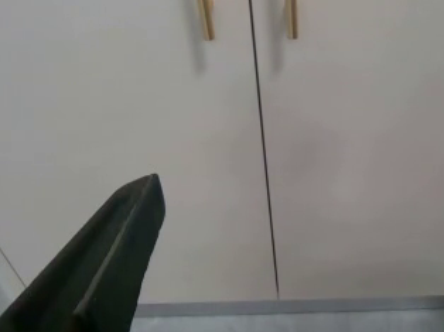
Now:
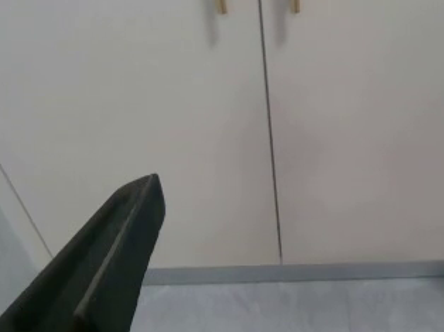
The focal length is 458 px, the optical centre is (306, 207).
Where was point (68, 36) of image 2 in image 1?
[36, 62]
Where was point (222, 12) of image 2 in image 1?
[209, 36]
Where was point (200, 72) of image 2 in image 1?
[186, 101]
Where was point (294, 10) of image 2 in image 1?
[292, 36]
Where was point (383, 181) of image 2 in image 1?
[391, 215]
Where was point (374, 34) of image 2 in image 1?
[382, 60]
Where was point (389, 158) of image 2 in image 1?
[397, 192]
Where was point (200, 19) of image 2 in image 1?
[184, 43]
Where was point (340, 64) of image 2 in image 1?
[343, 92]
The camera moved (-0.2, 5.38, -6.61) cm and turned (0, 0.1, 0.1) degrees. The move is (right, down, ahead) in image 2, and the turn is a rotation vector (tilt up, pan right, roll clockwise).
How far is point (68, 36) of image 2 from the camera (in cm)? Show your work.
Same point in image 1: (36, 62)
Lens distortion: too large to triangulate
Depth by eye ≈ 55.0 cm
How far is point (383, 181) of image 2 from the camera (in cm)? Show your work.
Same point in image 1: (391, 215)
Lens distortion: small
Corrected for the turn = (391, 215) rotated by (0, -0.1, -0.1) degrees = (390, 215)
Parallax in y = 215 - 181 = 34 px
Pixels from centre = 215 - 207 = 8 px
Depth = (focal length × move down - pixels from centre × move ahead) / parallax = (458 × 5.38 - 8 × (-6.61)) / 34 = (2464.04 - (-52.88)) / 34 = 2516.92 / 34 = 74.0 cm
